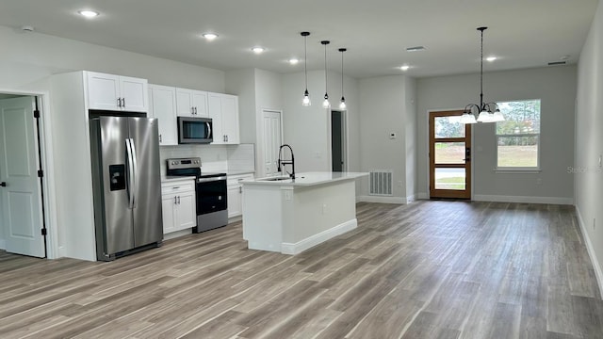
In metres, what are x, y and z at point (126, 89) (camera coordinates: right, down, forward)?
(-2.30, -1.05, 5.83)

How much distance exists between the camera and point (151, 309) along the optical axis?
3.76 m

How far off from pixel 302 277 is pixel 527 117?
6954 mm

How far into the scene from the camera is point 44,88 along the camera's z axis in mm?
5461

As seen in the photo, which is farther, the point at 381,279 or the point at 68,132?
the point at 68,132

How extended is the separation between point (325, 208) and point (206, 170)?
103 inches

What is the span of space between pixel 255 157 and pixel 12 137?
3720mm

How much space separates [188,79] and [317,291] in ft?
15.8

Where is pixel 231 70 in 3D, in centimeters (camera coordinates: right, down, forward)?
(-130, -183, 820)

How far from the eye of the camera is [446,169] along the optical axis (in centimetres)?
1015

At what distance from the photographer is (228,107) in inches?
312

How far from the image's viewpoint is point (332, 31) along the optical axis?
557 cm

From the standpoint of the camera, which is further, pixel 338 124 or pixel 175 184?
pixel 338 124

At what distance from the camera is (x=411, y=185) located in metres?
10.0

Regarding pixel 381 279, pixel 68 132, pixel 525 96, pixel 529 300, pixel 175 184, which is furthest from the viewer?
pixel 525 96

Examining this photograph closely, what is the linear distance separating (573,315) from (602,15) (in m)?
2.75

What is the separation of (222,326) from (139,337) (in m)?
0.59

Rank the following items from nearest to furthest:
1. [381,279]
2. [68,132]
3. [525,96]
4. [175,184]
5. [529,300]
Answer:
[529,300] → [381,279] → [68,132] → [175,184] → [525,96]

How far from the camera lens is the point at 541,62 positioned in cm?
837

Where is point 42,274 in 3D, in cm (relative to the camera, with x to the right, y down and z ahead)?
(-286, 116, 491)

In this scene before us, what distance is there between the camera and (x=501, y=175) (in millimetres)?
9539

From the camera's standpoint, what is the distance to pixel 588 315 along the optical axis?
3.42 metres

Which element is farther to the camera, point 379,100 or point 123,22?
point 379,100
